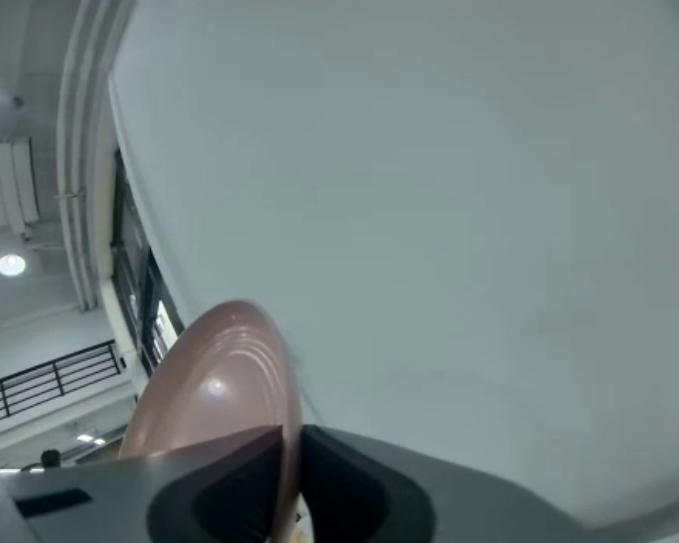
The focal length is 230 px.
nearest to cam (the surface at (460, 295)|the surface at (152, 462)): The surface at (152, 462)
distance the surface at (476, 224) to the surface at (460, 295): 9 cm
real distance the surface at (440, 355) to the surface at (199, 107): 83 cm
proximity winner the surface at (136, 173) vs the surface at (472, 253): The surface at (472, 253)
